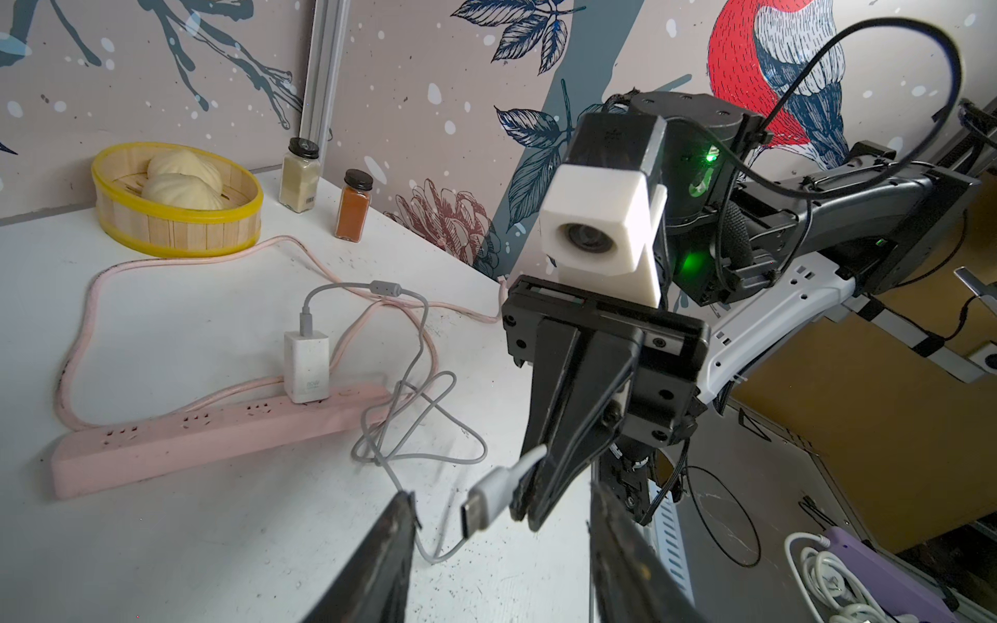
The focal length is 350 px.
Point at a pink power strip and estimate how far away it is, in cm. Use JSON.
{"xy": [105, 457], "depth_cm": 23.7}
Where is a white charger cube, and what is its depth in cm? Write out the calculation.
Pixel: (306, 351)
Edges: (306, 337), (306, 402)
Apparent size = 402 - 337 = 65 px
Physical size ≈ 5.8 cm
Distance = focal length * physical size / apparent size = 350 * 5.8 / 65 = 31.2 cm
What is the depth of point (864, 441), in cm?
80.4
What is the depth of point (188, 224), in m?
0.409
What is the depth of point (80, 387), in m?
0.291
